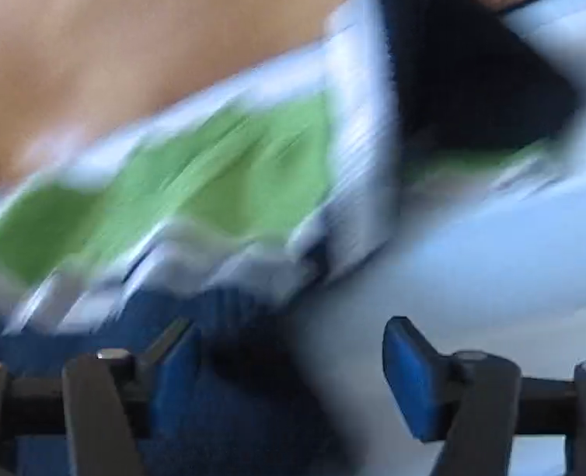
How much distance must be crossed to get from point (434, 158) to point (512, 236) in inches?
3.10

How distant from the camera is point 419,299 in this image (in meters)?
0.212

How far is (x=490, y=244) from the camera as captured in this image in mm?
211

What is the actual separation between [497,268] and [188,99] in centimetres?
44.8

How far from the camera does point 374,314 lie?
219mm

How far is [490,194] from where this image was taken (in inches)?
9.16

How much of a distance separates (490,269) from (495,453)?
14.3 centimetres

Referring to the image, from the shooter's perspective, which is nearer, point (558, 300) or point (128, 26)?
point (558, 300)

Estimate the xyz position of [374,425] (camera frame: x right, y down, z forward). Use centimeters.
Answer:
(2.4, 5.6, 16.5)

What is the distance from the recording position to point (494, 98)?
0.899 ft

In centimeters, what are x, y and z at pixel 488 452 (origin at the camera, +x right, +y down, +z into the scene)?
(2.5, 2.7, 6.7)

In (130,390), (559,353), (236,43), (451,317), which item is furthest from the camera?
(236,43)

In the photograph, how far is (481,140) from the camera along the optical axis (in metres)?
0.261

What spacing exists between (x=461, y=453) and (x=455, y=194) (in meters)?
0.191

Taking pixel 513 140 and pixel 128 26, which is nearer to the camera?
pixel 513 140

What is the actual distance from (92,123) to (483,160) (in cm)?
49.4

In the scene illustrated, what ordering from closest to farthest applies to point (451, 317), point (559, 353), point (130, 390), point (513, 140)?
point (130, 390) < point (559, 353) < point (451, 317) < point (513, 140)

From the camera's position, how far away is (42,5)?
0.544 metres

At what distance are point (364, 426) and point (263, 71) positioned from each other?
1.405ft

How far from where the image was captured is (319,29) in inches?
19.97

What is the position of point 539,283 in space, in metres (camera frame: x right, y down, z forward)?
(0.083, 0.016, 0.184)

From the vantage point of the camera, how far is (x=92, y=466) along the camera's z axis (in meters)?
0.064

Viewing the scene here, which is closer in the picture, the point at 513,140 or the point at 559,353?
the point at 559,353
